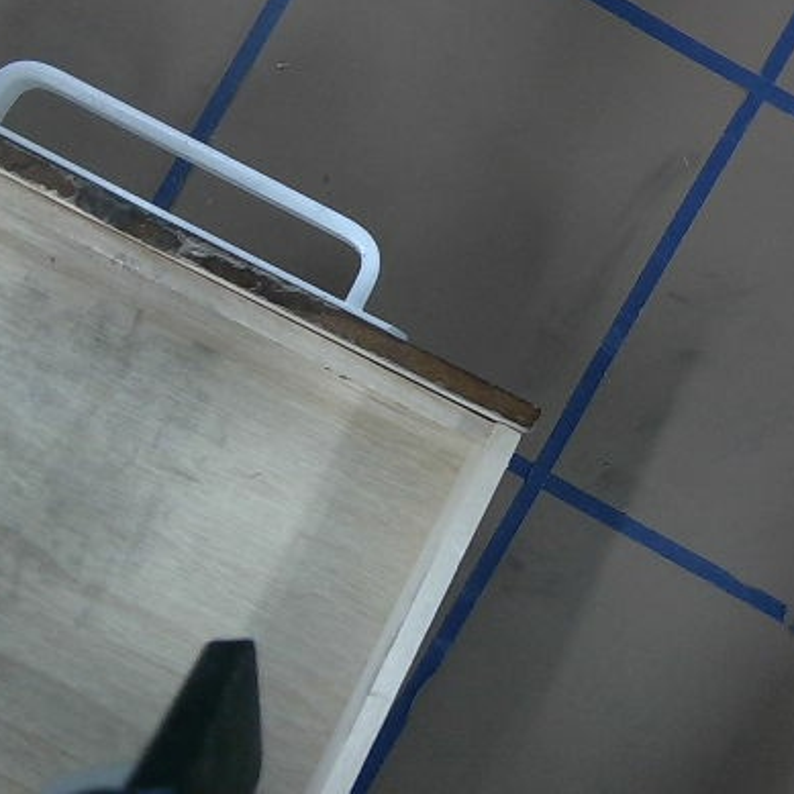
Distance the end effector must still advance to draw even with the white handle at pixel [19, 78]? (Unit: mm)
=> 209 mm
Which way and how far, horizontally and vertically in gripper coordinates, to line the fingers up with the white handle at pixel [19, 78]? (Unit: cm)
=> 18.4 cm left / 12.3 cm up
